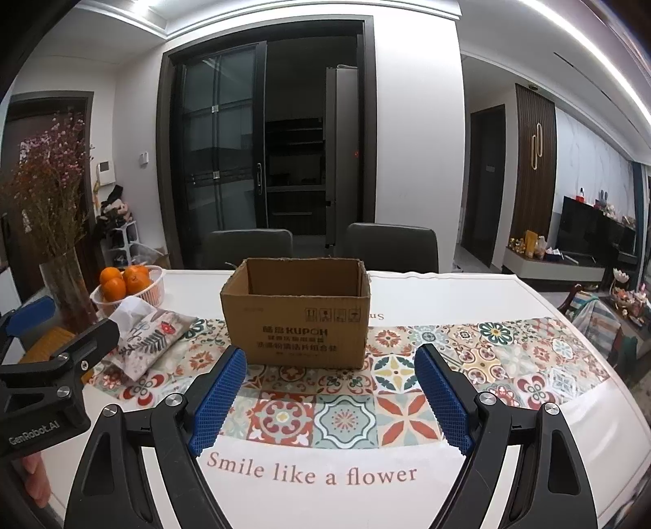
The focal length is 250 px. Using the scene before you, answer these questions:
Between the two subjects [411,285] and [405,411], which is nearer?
[405,411]

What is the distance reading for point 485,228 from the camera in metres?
2.813

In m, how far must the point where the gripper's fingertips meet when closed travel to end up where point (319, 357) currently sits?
0.295

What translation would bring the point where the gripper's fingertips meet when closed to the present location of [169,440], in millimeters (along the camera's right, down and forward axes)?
(-50, 13, -76)

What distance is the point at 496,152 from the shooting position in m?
2.299

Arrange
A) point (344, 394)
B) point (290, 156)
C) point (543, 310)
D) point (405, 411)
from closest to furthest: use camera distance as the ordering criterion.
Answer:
point (405, 411), point (344, 394), point (543, 310), point (290, 156)

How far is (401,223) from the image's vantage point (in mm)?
1548

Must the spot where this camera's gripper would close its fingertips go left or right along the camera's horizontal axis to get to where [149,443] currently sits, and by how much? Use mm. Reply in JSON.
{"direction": "left", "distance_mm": 66}

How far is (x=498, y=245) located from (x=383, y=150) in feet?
6.838

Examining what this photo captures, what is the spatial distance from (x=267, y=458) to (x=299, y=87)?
3788 mm

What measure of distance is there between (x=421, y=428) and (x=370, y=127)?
150.5 cm

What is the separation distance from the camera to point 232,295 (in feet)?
1.180

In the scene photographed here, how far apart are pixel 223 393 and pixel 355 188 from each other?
68.29 inches

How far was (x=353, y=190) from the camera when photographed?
65.88 inches

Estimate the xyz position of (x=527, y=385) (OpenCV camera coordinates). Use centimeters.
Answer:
(37.5, 19.9, 33.3)

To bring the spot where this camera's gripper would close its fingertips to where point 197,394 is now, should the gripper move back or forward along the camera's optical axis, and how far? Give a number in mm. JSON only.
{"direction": "back", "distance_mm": 52}

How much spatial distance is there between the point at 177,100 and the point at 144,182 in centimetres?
68.7

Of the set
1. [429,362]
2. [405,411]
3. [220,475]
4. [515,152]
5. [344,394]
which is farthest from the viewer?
[515,152]

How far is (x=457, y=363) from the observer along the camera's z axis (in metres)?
0.415

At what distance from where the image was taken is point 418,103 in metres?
1.196

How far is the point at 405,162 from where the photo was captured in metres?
1.372

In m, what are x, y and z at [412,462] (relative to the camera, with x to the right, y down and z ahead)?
(0.109, 0.239, 0.252)

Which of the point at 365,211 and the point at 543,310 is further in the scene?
the point at 365,211

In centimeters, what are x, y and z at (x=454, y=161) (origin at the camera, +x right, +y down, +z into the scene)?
(80.9, -76.7, 134.2)

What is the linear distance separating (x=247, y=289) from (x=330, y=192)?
1.394 meters

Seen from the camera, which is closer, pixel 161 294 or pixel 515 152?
pixel 161 294

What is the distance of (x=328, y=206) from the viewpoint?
1764 millimetres
